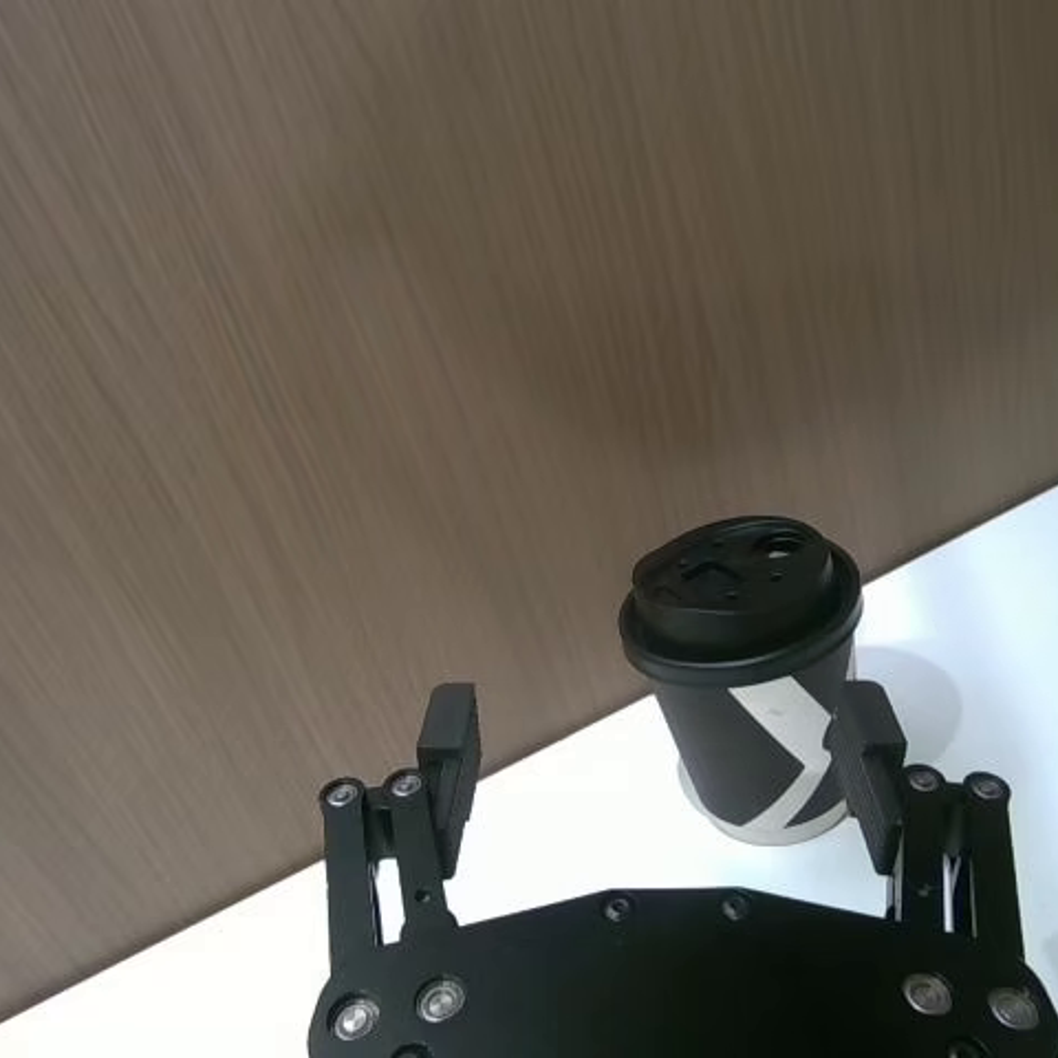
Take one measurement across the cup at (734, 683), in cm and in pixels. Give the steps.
Physical size ~ 12.2 cm
Edge pixels: (723, 830), (748, 515)
Apparent size = sqrt((748 - 723)**2 + (830 - 515)**2) = 316 px
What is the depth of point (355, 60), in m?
0.306
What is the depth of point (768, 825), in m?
0.322
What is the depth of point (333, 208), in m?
0.317
